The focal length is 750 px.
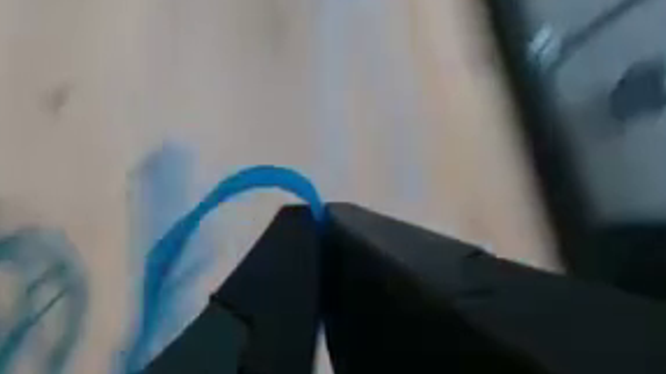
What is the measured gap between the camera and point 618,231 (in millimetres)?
791

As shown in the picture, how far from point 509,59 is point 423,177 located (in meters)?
0.136

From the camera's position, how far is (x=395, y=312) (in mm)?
77

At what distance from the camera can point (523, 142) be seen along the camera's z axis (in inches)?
21.24

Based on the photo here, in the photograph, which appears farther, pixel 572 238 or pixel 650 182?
pixel 650 182

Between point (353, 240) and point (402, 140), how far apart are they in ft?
1.293

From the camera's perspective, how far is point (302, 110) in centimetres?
44.9

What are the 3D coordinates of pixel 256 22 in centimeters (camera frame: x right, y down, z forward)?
(-4.8, -10.2, 45.5)

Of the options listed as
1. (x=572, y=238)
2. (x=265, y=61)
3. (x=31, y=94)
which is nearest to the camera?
(x=31, y=94)

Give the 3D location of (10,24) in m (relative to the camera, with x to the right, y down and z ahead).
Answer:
(-0.168, -0.084, 0.368)

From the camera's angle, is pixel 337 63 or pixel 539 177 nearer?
pixel 337 63

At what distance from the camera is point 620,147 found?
1.789 metres

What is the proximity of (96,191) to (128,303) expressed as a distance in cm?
5.7

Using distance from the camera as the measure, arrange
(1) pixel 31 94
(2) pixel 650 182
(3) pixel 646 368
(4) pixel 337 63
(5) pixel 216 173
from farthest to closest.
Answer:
1. (2) pixel 650 182
2. (4) pixel 337 63
3. (5) pixel 216 173
4. (1) pixel 31 94
5. (3) pixel 646 368

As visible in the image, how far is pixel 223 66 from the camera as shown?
0.430 meters

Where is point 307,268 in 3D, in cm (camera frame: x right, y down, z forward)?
(-0.3, 0.9, 8.3)

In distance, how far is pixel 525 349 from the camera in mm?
58

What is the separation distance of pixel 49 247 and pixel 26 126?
0.062 metres

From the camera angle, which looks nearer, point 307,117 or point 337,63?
point 307,117

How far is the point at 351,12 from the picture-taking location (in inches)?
19.75

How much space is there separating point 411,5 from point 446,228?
167 mm

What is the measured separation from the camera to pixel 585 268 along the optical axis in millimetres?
502

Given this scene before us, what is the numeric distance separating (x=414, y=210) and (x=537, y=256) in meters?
0.094
